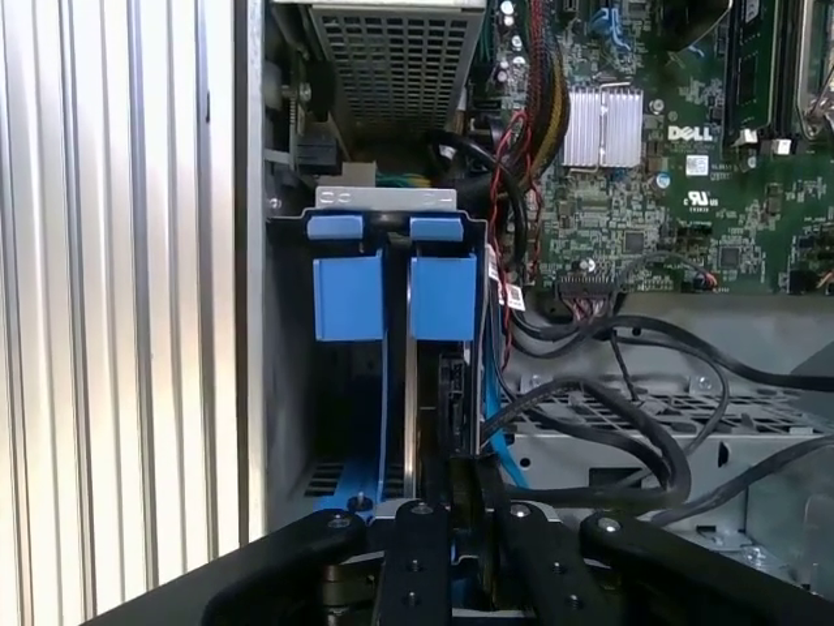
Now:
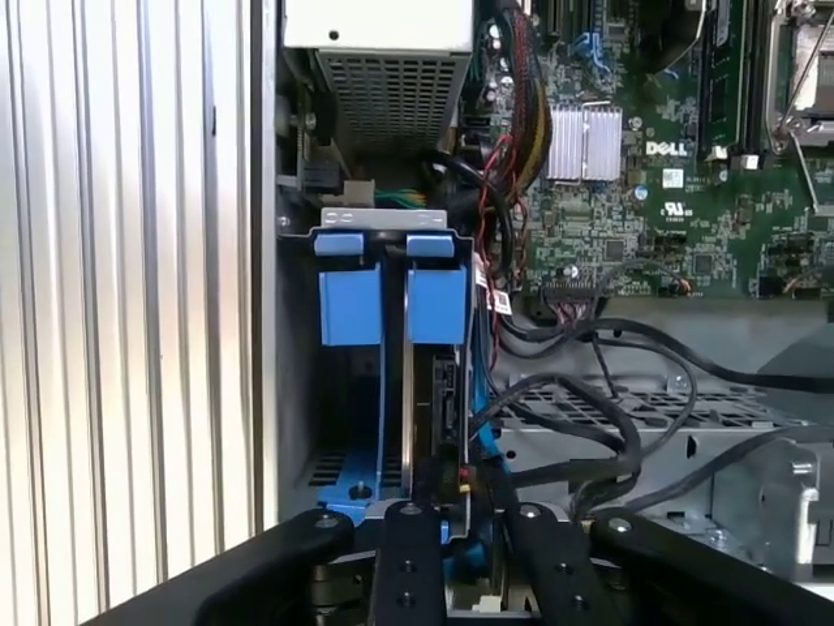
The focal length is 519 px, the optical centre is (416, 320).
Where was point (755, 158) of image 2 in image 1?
[787, 142]
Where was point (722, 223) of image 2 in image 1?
[750, 214]
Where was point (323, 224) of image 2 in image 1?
[318, 205]
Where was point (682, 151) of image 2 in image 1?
[707, 136]
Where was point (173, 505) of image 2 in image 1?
[165, 513]
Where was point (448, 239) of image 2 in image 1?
[457, 221]
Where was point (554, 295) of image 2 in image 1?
[569, 290]
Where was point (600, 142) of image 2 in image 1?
[619, 126]
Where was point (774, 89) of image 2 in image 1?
[807, 69]
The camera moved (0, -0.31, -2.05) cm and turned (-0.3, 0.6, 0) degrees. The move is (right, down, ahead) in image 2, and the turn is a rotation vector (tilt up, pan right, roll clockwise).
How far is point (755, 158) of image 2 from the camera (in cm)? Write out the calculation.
Match in image 1: (787, 142)
Lens distortion: small
With the camera's turn undone = (787, 142) rotated by (0.3, -0.6, 0) degrees = (780, 140)
Disparity in x = 780 - 755 = 25 px
Pixels from centre = 780 - 416 = 364 px
Depth = (focal length * move right - pixels from centre * move ahead) / disparity = (519 * 0 - 364 * (-2.05)) / 25 = (0 - (-746.2)) / 25 = 746.2 / 25 = 29.8 cm
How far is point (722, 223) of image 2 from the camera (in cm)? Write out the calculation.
Match in image 1: (750, 214)
Lens distortion: small
With the camera's turn undone = (750, 214) rotated by (0.3, -0.6, 0) degrees = (743, 212)
Disparity in x = 743 - 722 = 21 px
Pixels from centre = 743 - 416 = 327 px
Depth = (focal length * move right - pixels from centre * move ahead) / disparity = (519 * 0 - 327 * (-2.05)) / 21 = (0 - (-670.35)) / 21 = 670.35 / 21 = 31.9 cm
